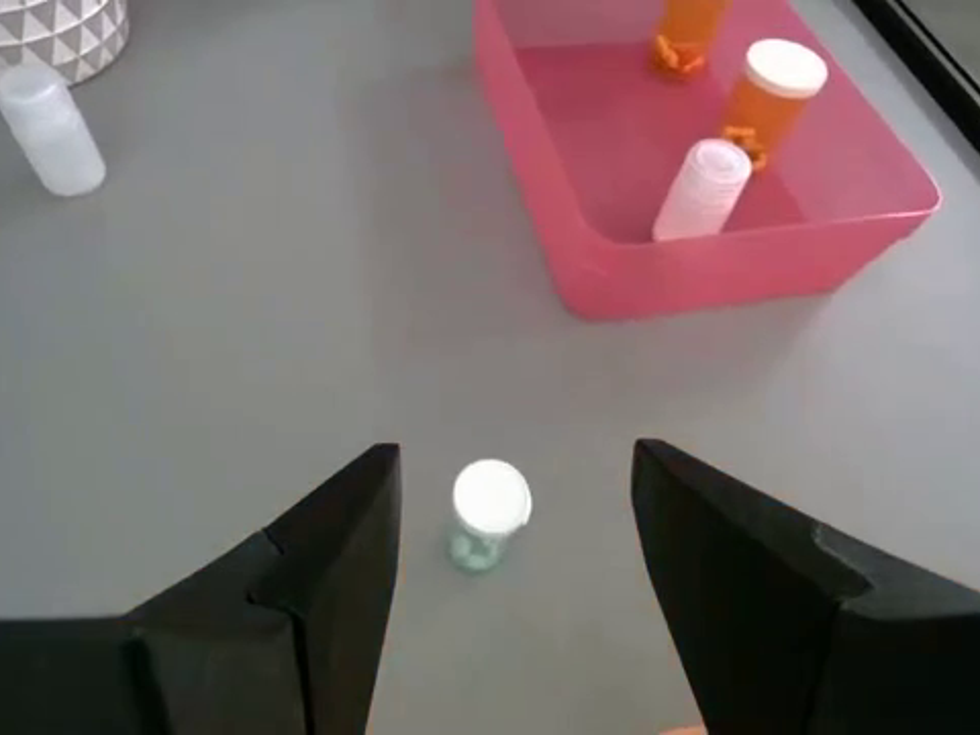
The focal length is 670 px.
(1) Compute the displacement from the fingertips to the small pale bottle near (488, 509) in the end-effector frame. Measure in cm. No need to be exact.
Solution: left 0cm, down 7cm and forward 9cm
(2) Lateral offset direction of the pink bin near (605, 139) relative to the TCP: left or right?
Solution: right
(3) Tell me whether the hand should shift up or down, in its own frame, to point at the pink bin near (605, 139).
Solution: up
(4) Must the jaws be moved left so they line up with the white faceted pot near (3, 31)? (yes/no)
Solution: yes
